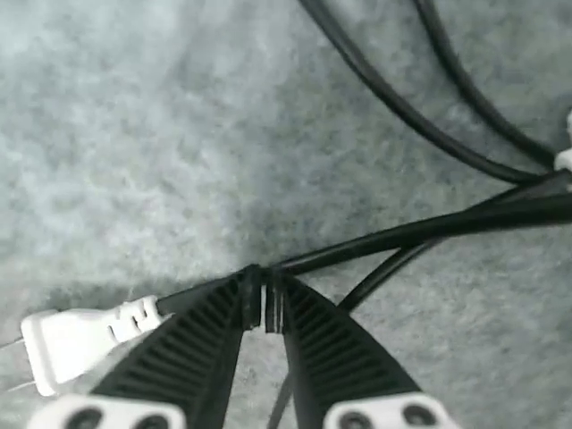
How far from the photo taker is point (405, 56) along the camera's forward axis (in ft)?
0.32

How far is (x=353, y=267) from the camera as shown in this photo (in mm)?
125

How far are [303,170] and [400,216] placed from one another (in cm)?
3.1

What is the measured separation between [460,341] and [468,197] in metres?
0.05

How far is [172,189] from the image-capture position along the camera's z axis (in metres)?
0.12

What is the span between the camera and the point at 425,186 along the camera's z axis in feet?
0.36

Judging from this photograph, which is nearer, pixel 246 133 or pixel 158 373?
pixel 158 373

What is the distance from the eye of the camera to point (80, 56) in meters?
0.10

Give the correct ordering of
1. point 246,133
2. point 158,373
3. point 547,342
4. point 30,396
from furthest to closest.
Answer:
point 30,396 → point 547,342 → point 246,133 → point 158,373

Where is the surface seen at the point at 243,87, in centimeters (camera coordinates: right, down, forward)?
(-0.9, -3.1, 10.2)

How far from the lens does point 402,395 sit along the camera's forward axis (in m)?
0.08

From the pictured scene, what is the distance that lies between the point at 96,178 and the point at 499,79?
10.8cm

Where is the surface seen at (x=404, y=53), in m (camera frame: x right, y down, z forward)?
(0.029, -0.037, 0.096)

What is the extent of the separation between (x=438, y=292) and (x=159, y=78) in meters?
0.10

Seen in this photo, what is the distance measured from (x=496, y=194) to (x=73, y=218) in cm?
12.1

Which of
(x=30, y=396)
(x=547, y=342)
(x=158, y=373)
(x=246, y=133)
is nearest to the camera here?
(x=158, y=373)

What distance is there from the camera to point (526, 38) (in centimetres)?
9.4

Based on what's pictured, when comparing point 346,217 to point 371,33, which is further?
point 346,217

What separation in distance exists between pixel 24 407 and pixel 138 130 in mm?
132

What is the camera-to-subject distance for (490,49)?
0.10 metres

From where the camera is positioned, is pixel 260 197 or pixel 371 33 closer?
pixel 371 33

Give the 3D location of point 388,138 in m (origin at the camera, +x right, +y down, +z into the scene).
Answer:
(0.028, -0.019, 0.106)

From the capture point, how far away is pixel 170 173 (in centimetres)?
11.3
